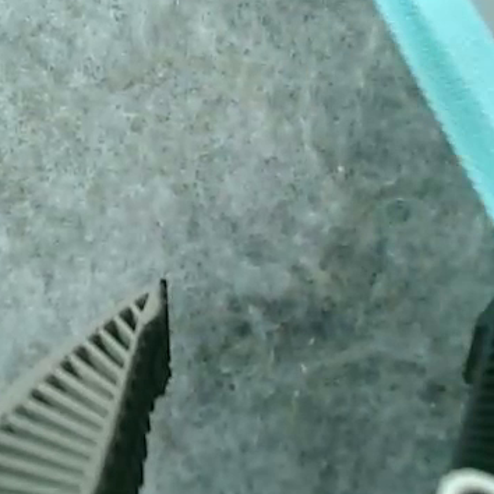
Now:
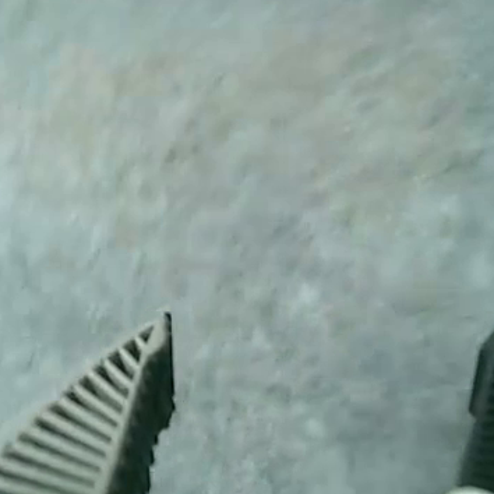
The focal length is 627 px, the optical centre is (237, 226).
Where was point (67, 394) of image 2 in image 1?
on the gripper
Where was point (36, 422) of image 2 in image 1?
on the gripper
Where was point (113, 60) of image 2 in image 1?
out of view
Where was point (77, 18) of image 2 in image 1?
out of view
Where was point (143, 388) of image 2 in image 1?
on the gripper
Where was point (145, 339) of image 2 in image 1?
on the gripper
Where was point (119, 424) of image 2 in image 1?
on the gripper
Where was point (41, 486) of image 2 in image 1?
on the gripper
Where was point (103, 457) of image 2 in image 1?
on the gripper
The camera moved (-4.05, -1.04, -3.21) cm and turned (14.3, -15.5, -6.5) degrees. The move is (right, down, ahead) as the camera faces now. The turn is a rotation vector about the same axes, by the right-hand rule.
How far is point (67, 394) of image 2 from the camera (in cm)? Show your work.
Match in image 1: it moves with the camera, so can't triangulate
Estimated depth ≈ 10.0 cm
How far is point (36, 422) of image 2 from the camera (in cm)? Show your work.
Match in image 1: it moves with the camera, so can't triangulate
Estimated depth ≈ 9.4 cm
